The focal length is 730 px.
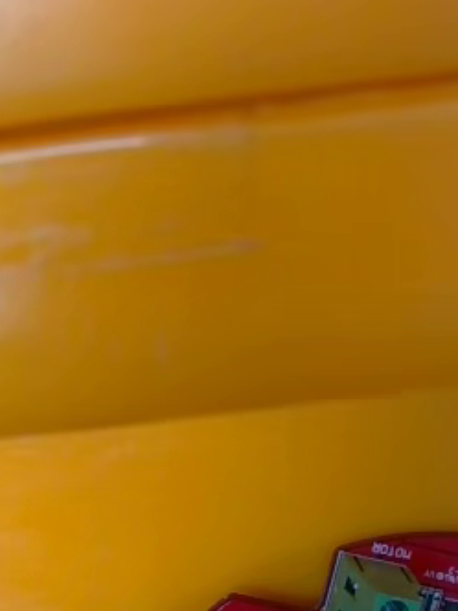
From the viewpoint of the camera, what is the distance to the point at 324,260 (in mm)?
103

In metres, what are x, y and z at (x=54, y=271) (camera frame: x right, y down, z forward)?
(-0.024, -0.005, 0.102)

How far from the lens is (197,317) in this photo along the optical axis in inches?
4.07

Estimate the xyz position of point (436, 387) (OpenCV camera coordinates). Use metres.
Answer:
(0.031, 0.012, 0.105)

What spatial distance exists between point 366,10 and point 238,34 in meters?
0.017

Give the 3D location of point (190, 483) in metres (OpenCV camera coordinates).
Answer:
(-0.006, 0.027, 0.106)

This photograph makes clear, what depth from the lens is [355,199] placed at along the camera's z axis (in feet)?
0.333

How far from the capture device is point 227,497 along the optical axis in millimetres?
107

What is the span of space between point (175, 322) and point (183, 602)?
44mm

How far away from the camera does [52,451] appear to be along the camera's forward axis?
105mm

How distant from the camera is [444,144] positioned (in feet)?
0.330

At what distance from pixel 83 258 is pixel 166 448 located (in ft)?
0.098

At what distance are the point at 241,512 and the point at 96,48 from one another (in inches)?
2.67

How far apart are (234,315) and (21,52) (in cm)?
4.4

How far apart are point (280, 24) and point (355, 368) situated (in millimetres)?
47

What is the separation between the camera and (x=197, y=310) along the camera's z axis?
103 mm

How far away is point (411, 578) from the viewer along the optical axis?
0.101 metres

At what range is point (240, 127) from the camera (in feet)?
0.329
